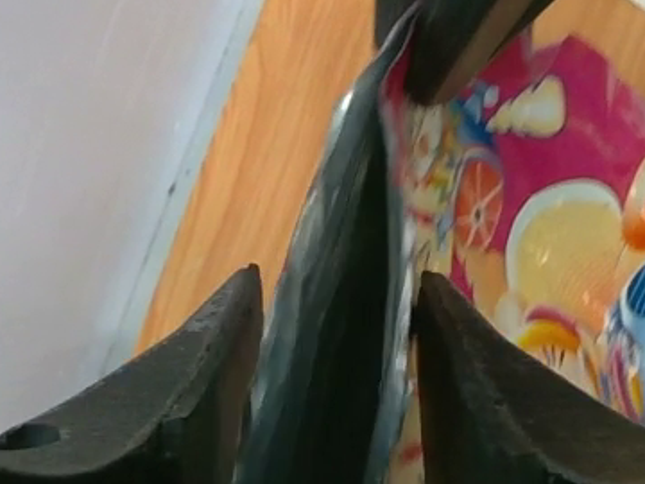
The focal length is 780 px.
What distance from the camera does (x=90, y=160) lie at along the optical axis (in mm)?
451

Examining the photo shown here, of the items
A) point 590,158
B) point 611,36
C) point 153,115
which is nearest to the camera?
point 590,158

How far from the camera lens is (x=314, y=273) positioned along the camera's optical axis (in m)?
0.103

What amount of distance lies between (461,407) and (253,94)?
412mm

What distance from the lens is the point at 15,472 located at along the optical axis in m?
0.043

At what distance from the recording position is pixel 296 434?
0.101 metres

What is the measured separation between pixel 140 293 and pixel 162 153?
0.304ft

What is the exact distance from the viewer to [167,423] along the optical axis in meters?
0.079

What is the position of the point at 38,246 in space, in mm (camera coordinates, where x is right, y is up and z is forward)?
(-160, -2, 442)

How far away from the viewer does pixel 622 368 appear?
21.7cm

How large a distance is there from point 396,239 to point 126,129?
1.265 ft

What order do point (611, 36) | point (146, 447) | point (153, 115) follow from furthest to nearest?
1. point (153, 115)
2. point (611, 36)
3. point (146, 447)

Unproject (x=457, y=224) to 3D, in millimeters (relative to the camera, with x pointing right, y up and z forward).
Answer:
(29, 4, 167)

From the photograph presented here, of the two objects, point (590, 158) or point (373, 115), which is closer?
point (373, 115)

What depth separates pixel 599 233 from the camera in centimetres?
19.7

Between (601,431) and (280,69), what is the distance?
42.4cm

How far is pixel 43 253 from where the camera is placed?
448 mm

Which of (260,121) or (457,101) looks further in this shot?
(260,121)

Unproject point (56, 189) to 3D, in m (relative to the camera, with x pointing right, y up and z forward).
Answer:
(-0.149, 0.030, 0.439)

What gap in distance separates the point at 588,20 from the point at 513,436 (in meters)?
0.368

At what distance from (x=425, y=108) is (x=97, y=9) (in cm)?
33.3

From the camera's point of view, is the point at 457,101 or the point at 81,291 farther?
the point at 81,291

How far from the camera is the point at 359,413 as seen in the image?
10.5cm
